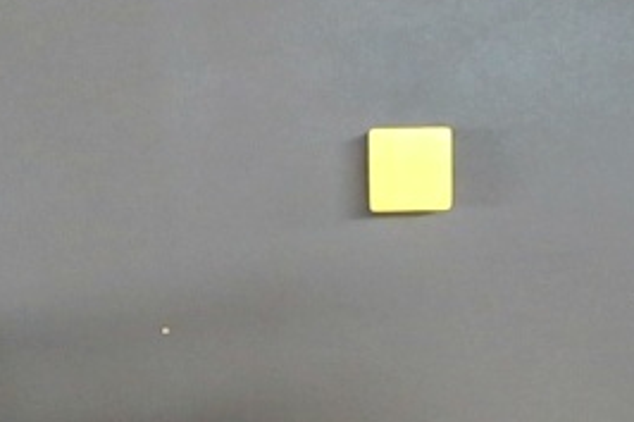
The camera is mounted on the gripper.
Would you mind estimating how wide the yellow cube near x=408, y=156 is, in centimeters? Roughly 4.9 centimeters.
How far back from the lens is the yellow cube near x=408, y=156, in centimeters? Estimated at 55.7 centimeters.
